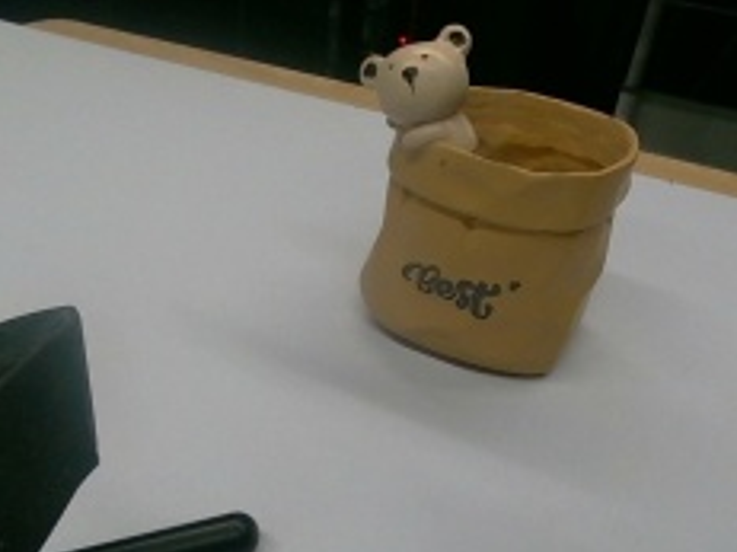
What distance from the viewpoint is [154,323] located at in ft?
0.831

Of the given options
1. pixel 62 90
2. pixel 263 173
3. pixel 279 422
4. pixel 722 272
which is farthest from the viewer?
pixel 62 90

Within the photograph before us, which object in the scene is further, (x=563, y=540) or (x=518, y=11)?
(x=518, y=11)

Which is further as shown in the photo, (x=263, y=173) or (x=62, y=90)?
(x=62, y=90)

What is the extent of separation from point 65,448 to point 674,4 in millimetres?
1683

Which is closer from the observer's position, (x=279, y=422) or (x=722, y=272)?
(x=279, y=422)

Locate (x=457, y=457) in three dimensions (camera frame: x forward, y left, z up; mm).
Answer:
(206, -27, -55)

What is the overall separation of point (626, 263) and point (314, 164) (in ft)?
0.564

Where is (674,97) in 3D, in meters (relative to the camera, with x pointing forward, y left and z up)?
(1.587, -0.695, 0.404)

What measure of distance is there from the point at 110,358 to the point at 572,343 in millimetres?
166

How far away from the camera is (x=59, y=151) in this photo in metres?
0.379

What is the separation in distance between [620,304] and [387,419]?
12.1 centimetres

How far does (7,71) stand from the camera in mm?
483

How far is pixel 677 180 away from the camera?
1.438ft

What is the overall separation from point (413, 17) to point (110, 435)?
2070mm

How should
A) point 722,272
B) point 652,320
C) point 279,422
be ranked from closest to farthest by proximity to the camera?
1. point 279,422
2. point 652,320
3. point 722,272

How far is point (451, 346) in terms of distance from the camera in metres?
0.234

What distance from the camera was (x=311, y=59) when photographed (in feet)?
5.475

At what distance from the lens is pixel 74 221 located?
315 mm

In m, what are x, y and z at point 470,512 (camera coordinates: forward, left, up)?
(0.188, -0.028, -0.065)

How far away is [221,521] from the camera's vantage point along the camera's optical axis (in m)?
0.168

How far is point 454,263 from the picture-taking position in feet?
0.714

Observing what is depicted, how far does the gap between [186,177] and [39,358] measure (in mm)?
299
